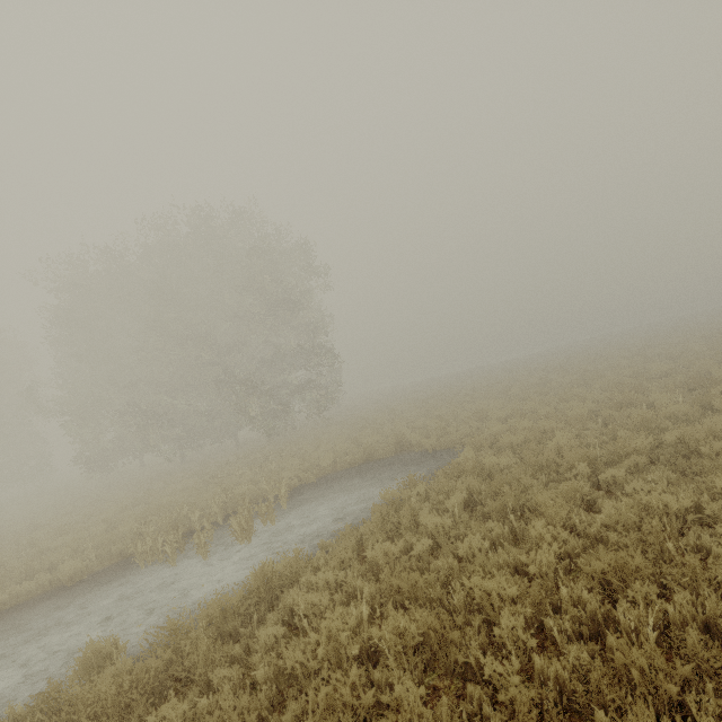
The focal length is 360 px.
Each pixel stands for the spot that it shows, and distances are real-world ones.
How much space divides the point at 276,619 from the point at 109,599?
5442mm

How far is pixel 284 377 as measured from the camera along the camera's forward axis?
77.9 ft

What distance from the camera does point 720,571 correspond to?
148 inches

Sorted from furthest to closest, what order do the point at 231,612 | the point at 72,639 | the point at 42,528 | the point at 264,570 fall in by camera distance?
the point at 42,528, the point at 72,639, the point at 264,570, the point at 231,612

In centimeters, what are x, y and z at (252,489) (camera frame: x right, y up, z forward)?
(-394, -463, 1306)

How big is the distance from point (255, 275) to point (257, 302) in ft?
7.10

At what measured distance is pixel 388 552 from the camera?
18.8 feet

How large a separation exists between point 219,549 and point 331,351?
1643 centimetres

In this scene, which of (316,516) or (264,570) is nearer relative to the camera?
(264,570)

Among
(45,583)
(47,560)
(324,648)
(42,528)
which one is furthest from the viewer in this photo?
(42,528)

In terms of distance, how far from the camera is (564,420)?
11688 mm

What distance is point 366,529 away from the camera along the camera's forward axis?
7.22 metres

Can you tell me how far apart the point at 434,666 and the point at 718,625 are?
2800 millimetres

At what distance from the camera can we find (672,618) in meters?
3.58

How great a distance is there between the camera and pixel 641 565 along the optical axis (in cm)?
395

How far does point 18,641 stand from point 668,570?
37.0 feet

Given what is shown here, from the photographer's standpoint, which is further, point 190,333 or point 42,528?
point 190,333

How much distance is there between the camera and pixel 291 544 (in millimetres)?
8523

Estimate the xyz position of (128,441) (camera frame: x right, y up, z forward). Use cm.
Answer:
(-1665, -576, 2580)

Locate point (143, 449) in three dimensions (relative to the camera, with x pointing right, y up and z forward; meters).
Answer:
(-13.80, -5.63, 22.94)

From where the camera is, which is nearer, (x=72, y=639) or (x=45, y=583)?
(x=72, y=639)

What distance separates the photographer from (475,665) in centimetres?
366
